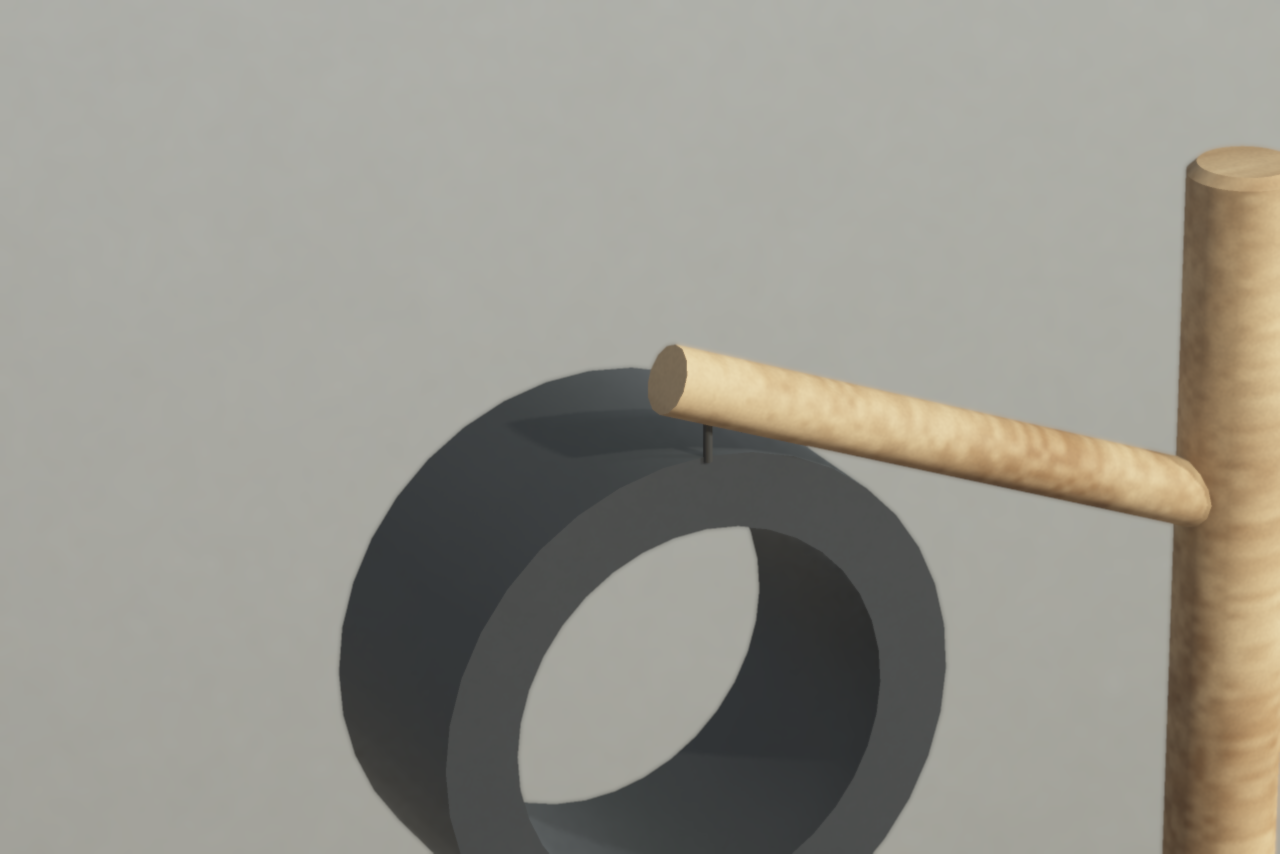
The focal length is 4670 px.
the point at column 236, row 574 depth (m) ... 3.15
range to the point at column 172, row 835 (m) ... 3.21
true distance the point at column 966, row 588 to the point at column 355, row 269 (m) ... 0.51
estimated depth of the point at column 966, row 588 (m) ... 3.29
estimated 3D distance, the point at column 649, row 760 to the point at column 345, row 735 (m) ... 0.22
